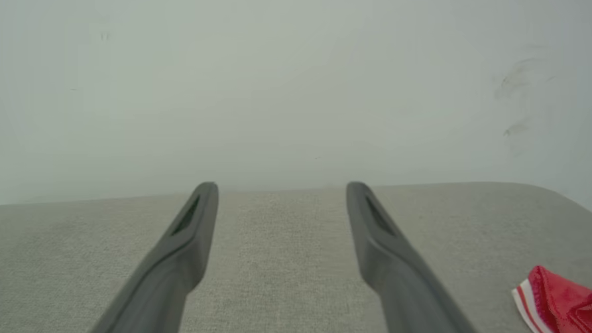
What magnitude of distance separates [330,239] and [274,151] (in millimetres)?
326

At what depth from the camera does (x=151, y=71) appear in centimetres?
61.1

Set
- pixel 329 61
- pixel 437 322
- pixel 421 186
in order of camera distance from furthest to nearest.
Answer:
pixel 329 61, pixel 421 186, pixel 437 322

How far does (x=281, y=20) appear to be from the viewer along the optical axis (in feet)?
1.850

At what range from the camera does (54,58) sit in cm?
61.1

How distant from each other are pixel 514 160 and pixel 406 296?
0.695 m

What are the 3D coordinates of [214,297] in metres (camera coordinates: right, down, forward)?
(-0.075, 0.121, 0.290)

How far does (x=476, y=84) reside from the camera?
0.590 meters

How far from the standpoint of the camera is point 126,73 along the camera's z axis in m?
0.615

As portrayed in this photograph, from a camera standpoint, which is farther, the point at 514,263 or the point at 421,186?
the point at 421,186

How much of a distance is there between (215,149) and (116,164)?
23.7cm

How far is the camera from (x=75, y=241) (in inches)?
15.29

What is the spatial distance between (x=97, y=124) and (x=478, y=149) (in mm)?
776

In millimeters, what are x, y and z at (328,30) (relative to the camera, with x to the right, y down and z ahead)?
(55, -236, 567)

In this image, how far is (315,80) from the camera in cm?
60.0

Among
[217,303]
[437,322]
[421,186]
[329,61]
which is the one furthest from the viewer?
[329,61]

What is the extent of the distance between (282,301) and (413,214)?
0.209m

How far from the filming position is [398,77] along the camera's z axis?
1.943ft

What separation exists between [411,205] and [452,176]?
280mm

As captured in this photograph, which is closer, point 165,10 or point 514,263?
point 514,263

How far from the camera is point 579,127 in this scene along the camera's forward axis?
24.03 inches

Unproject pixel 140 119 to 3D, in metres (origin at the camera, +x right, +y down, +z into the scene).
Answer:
(-0.321, -0.097, 0.650)

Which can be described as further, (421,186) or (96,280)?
(421,186)
